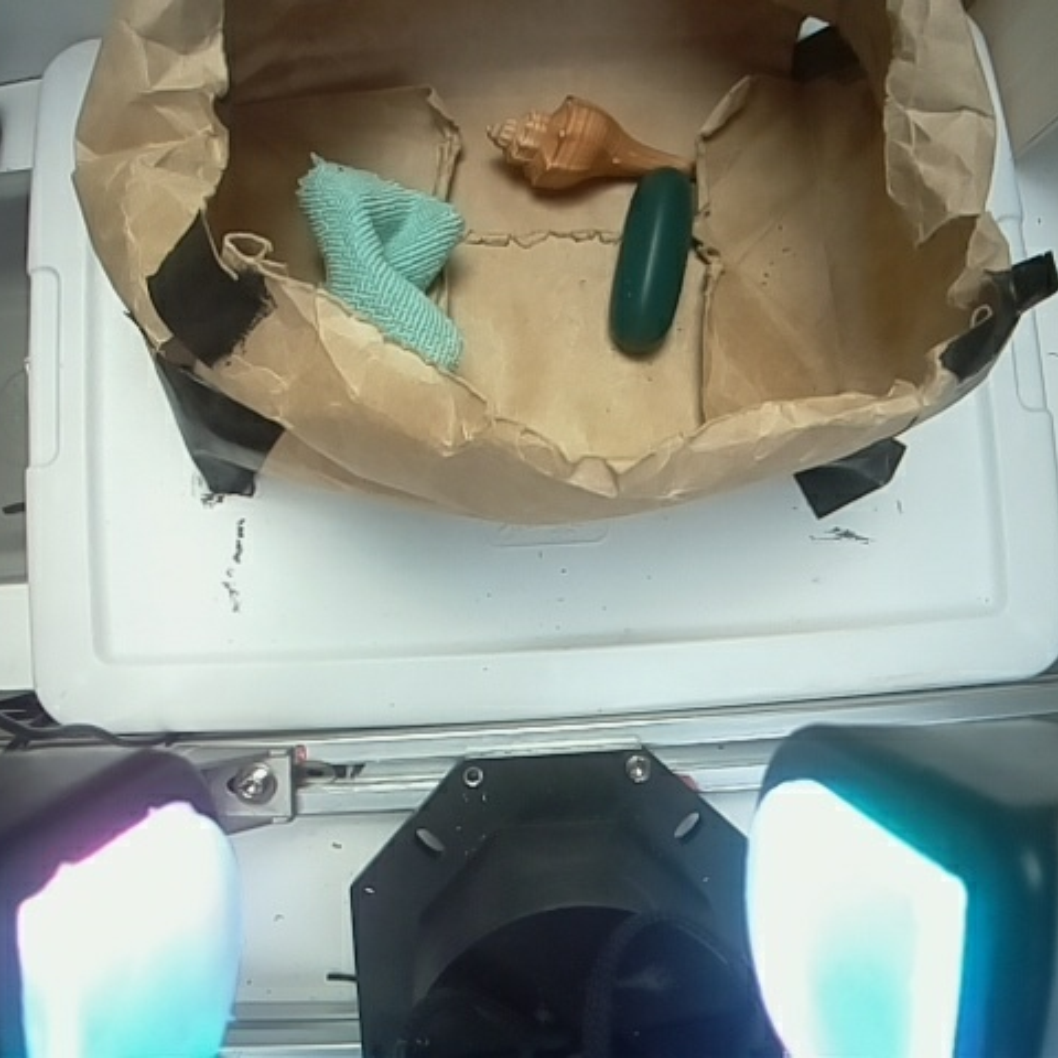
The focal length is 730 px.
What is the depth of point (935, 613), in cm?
27.4
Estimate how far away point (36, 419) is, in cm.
28.5
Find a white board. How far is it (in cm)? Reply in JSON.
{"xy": [545, 596], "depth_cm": 27.7}
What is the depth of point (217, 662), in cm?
27.8
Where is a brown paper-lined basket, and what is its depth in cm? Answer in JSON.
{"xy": [523, 452], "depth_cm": 15.5}
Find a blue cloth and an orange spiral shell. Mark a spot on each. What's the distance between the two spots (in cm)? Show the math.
Blue cloth: pixel (382, 250), depth ≈ 23.8 cm
Orange spiral shell: pixel (576, 146), depth ≈ 26.5 cm
Gap in the image plane ≈ 8.5 cm
Depth gap = 26.5 − 23.8 = 2.7 cm
Straight-line distance = √(gap in the image plane² + depth gap²) = √(8.5² + 2.7²) = 8.9 cm
